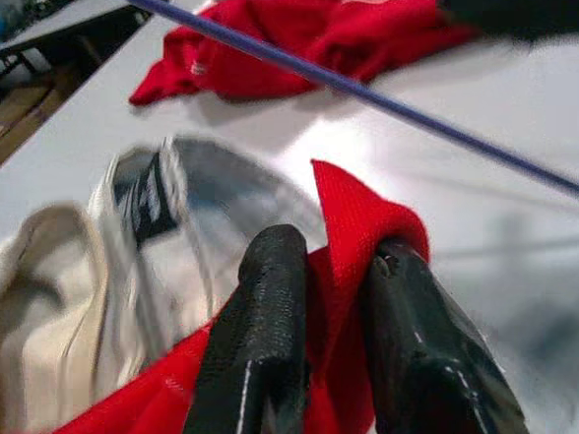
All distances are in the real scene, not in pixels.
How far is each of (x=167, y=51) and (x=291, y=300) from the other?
0.506 metres

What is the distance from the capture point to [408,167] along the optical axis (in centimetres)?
25.9

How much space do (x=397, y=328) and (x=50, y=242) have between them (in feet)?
0.512

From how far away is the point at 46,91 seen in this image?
1.139 meters

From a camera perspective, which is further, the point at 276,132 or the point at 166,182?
the point at 276,132

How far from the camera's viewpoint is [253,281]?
6.9 cm

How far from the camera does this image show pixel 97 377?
0.137 metres

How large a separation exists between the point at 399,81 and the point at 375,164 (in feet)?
0.324

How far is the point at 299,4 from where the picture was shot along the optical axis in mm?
356

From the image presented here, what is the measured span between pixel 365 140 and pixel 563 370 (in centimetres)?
18.8

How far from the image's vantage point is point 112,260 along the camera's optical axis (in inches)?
6.21

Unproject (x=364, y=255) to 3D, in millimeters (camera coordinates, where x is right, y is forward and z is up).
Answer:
(14, 73, -7)

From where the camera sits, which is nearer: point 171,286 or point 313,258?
point 313,258

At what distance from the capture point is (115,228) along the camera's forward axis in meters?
0.165

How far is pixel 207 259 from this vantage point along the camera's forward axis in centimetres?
16.2

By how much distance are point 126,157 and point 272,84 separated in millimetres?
217

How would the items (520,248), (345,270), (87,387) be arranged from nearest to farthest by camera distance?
(345,270) < (87,387) < (520,248)

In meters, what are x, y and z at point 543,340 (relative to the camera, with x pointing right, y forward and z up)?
(0.109, 0.170, -0.053)

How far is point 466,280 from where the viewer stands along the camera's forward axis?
7.80 inches

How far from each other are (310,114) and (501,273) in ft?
0.674

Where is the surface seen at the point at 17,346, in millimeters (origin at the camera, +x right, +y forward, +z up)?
(-103, 153, -49)

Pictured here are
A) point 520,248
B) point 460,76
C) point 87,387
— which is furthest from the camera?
point 460,76

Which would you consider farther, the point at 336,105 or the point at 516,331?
the point at 336,105
